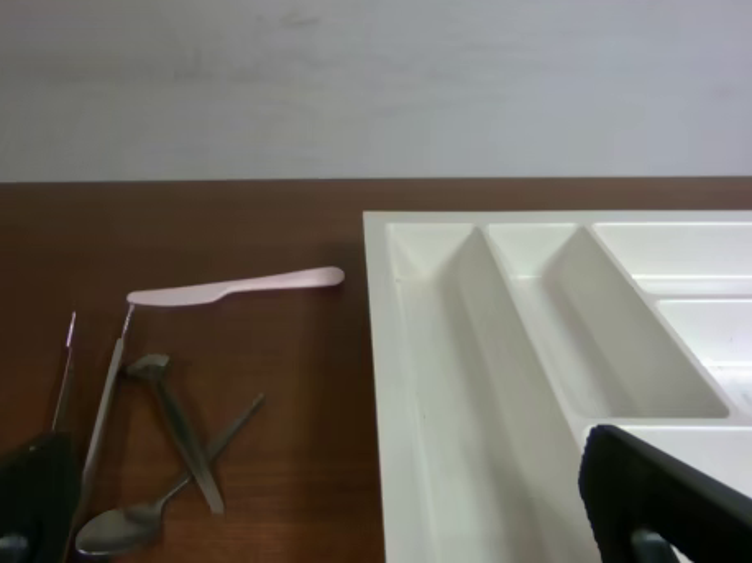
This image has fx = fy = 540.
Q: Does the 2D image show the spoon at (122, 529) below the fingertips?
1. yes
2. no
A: 1
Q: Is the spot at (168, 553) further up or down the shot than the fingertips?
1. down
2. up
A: 1
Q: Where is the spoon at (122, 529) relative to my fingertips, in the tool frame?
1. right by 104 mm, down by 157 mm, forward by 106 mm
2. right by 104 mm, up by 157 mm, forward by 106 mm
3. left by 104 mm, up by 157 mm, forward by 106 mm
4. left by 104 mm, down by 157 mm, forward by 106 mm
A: 4
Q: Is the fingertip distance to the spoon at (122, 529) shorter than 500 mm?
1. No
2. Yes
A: 2
